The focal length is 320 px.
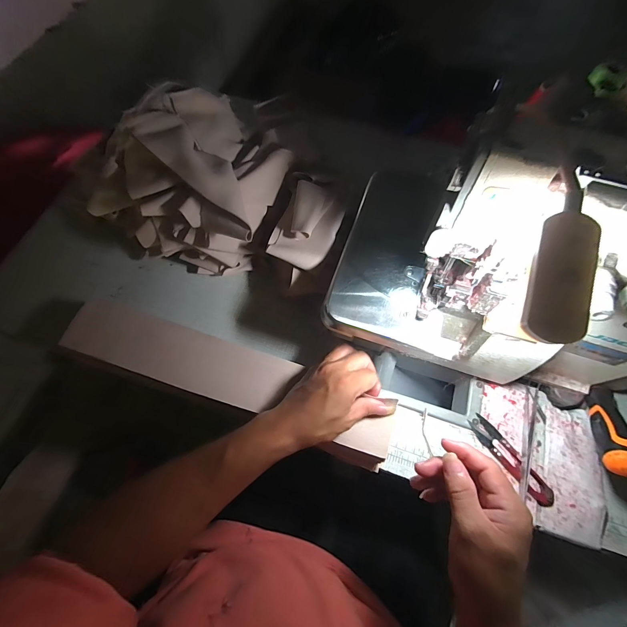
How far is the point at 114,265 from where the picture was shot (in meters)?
0.44

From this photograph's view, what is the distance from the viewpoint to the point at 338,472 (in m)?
0.49

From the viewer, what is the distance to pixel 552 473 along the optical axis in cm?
34.5

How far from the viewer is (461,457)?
0.856 feet

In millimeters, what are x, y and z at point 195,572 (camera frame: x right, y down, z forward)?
(-130, 285, 348)

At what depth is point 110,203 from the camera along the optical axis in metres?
0.38

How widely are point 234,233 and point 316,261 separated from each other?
9.5 centimetres

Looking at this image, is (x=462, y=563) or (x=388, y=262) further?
(x=388, y=262)

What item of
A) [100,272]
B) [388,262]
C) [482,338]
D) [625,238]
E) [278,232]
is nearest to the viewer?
[625,238]

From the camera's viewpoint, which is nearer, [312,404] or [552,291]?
[552,291]

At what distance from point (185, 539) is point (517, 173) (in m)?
0.38

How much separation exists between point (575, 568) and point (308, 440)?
0.44 meters

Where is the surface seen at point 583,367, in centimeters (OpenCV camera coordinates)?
(28.9, 5.8, 33.8)

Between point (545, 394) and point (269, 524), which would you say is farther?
point (269, 524)

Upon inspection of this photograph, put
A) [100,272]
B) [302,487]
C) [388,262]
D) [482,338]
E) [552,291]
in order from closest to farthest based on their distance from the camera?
1. [552,291]
2. [482,338]
3. [388,262]
4. [100,272]
5. [302,487]

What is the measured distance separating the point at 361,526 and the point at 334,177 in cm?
47.8

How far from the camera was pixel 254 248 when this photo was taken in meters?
0.40

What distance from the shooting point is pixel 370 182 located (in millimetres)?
380

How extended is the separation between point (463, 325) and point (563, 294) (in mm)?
148

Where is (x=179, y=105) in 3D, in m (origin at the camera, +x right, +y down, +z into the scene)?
(-0.154, -0.240, 0.364)

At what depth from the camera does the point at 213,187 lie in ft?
1.08

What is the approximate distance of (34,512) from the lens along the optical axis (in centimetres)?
48.4

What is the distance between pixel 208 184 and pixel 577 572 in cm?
66.9
